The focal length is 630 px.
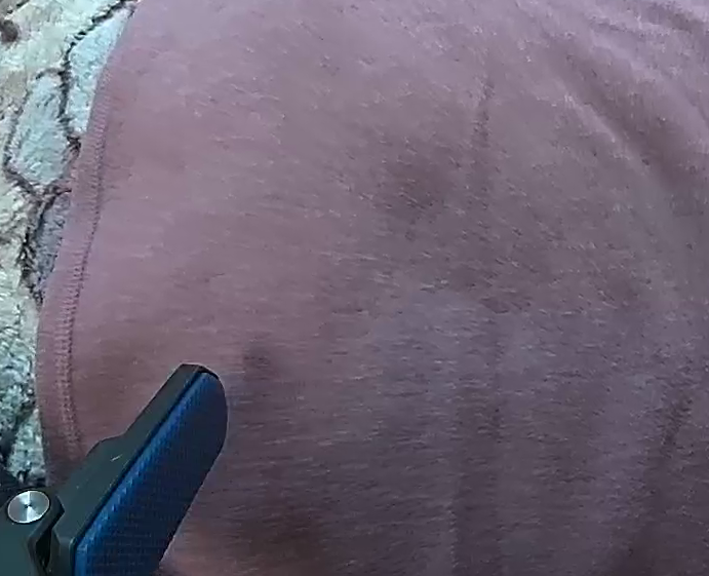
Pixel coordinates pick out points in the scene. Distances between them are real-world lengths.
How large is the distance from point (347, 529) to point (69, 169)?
134 mm

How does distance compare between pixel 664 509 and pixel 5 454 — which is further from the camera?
pixel 5 454

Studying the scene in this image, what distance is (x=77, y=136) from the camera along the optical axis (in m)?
0.19

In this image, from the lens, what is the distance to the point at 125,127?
0.17 m

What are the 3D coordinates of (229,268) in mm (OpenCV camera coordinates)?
(-30, -4, 152)

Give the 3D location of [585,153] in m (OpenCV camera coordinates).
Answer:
(0.060, -0.035, 0.154)

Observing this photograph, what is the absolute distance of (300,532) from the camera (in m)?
0.14

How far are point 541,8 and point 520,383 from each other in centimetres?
11.4

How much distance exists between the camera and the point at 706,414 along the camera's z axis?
13.1cm

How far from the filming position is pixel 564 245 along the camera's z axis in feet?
0.49

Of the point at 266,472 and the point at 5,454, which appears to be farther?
the point at 5,454

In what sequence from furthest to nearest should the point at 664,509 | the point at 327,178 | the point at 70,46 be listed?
the point at 70,46, the point at 327,178, the point at 664,509

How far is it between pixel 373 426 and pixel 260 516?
0.119ft

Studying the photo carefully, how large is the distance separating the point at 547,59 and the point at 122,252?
0.420 feet

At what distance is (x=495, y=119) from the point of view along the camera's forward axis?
0.16 metres

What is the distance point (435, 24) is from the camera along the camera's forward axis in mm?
175

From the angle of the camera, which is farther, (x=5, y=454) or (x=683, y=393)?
(x=5, y=454)

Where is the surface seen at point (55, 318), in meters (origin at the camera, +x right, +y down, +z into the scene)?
(-0.079, 0.010, 0.153)

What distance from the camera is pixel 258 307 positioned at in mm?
149

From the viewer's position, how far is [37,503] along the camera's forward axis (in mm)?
80

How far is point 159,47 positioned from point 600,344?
154mm

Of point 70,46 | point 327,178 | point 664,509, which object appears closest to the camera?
point 664,509

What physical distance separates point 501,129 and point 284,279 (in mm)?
69
